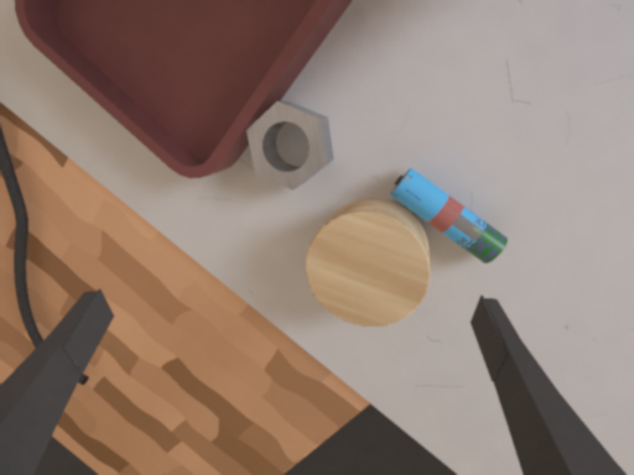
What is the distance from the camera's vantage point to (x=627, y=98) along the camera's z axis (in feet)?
0.465

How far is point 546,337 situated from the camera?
177 mm

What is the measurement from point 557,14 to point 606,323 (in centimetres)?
12.8

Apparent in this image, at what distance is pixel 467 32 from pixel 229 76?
0.100 metres

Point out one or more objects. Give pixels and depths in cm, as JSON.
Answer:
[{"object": "nut", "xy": [269, 151], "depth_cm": 17.2}, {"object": "cylinder", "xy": [369, 262], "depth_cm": 16.0}, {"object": "battery", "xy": [448, 217], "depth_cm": 15.7}]

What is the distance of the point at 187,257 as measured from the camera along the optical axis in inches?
8.52

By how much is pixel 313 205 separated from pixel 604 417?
0.170 m

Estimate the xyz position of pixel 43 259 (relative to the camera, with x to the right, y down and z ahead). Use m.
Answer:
(-0.173, 0.014, 0.245)

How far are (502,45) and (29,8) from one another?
0.660 feet

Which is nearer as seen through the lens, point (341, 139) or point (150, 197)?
point (341, 139)

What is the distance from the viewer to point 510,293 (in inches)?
6.89

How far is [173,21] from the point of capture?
172mm

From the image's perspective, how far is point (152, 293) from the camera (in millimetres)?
231

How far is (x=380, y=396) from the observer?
21.1 centimetres

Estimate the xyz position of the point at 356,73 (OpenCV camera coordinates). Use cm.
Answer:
(1.6, -6.9, 16.2)

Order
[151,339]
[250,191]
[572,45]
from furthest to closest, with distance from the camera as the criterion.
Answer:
[151,339], [250,191], [572,45]

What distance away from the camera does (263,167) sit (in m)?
0.168
